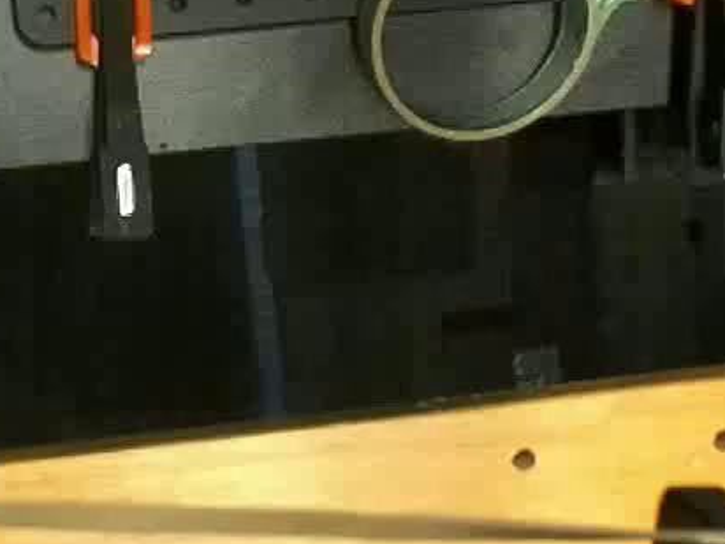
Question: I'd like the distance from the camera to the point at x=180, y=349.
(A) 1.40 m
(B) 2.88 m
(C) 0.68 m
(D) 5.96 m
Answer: (A) 1.40 m

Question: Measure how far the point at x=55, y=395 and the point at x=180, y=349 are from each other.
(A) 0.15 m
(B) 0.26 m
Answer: (A) 0.15 m

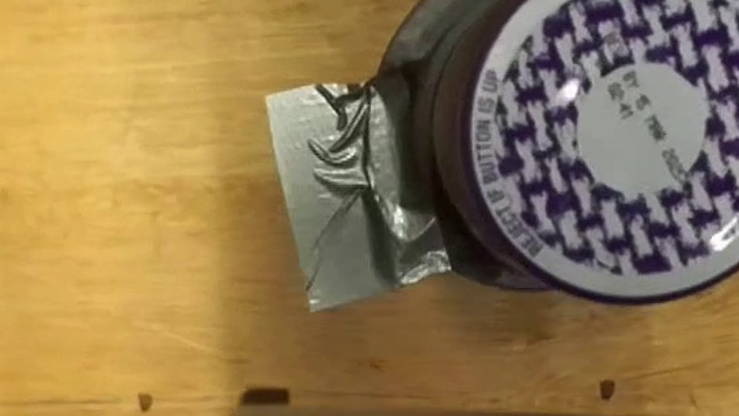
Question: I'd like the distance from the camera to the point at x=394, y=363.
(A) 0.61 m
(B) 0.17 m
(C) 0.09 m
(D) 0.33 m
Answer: (D) 0.33 m

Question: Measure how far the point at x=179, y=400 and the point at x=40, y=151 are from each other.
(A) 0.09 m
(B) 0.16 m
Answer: (A) 0.09 m

